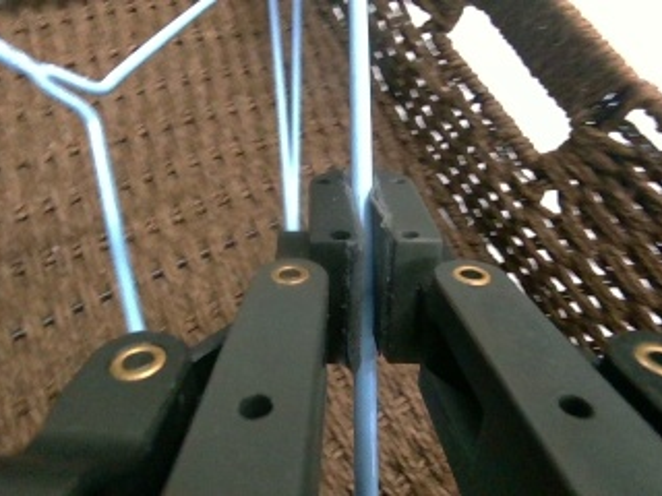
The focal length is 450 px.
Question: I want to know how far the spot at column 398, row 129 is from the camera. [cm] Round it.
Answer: 27cm

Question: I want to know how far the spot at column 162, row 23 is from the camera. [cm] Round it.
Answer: 25cm

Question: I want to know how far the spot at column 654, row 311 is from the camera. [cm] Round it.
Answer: 18cm

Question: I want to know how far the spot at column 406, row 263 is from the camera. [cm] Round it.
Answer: 8cm

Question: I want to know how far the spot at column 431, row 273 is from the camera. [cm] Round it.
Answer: 9cm

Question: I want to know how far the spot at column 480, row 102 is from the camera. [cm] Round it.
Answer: 22cm

